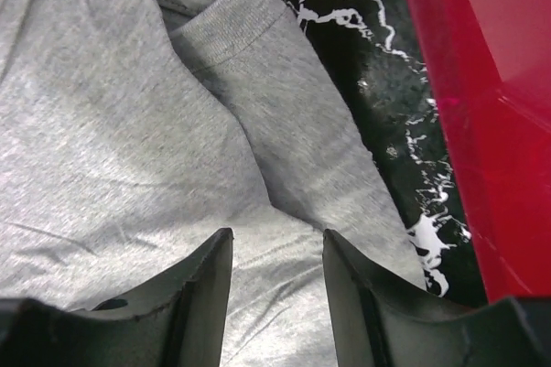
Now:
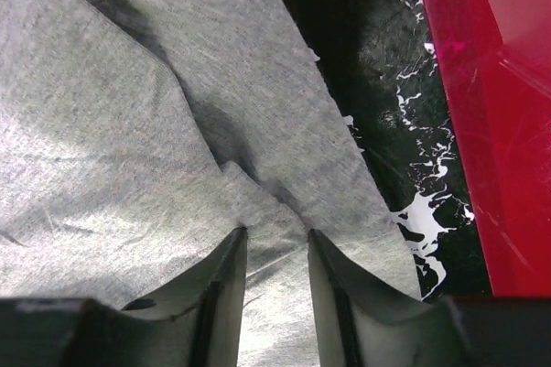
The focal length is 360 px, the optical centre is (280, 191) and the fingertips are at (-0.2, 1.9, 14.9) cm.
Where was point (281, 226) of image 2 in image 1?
[314, 244]
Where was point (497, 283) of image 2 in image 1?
[492, 294]
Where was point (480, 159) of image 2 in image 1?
[474, 187]
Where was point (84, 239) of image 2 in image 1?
[148, 252]
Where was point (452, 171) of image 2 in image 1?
[452, 197]
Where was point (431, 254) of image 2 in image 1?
[435, 268]
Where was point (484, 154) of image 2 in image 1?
[478, 183]
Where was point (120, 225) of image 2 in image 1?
[180, 243]
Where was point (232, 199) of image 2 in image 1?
[274, 221]
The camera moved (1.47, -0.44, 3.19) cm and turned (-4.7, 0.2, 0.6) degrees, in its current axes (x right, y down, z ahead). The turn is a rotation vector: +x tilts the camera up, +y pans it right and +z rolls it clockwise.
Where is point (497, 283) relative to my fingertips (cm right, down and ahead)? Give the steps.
In image 1: (492, 294)
Lens distortion: small
Without the rotation = (492, 294) rotated by (4.7, -0.2, -0.6) degrees = (487, 260)
Shift in y = 260 − 283 = -23 px
Pixels from centre = 260 − 191 = 69 px
Depth = (focal length × move down − pixels from centre × move ahead) ÷ shift = (360 × (-0.44) − 69 × 3.19) ÷ (-23) = (-158.4 − 220.11) ÷ (-23) = -378.51 ÷ (-23) = 16.5 cm
Right of the camera = (x − centre x) × depth ÷ focal length = (497 − 280) × 16.5 ÷ 360 = 9.9 cm
Down from the camera = (y − centre y) × depth ÷ focal length = (283 − 191) × 16.5 ÷ 360 = 4.2 cm
Offset = (right, down, depth) − fingertips = (9.9, 4.2, 16.5) − (-0.2, 1.9, 14.9) = (10.1, 2.3, 1.6) cm
If I closed now, would that point be between the fingertips? no
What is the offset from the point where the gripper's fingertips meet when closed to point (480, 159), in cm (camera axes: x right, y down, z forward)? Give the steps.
In image 1: (474, 187)
Lens distortion: small
Without the rotation = (474, 187) rotated by (4.7, -0.2, -0.6) degrees = (473, 155)
Shift in x = 473 − 480 = -7 px, too small to triangulate
Depth ≈ 13.1 cm
Right of the camera = (x − centre x) × depth ÷ focal length = (480 − 280) × 13.1 ÷ 360 = 7.3 cm
Down from the camera = (y − centre y) × depth ÷ focal length = (159 − 191) × 13.1 ÷ 360 = -1.2 cm
Offset = (right, down, depth) − fingertips = (7.3, -1.2, 13.1) − (-0.2, 1.9, 14.9) = (7.5, -3.1, -1.8) cm
If I closed now, would that point be between the fingertips? no
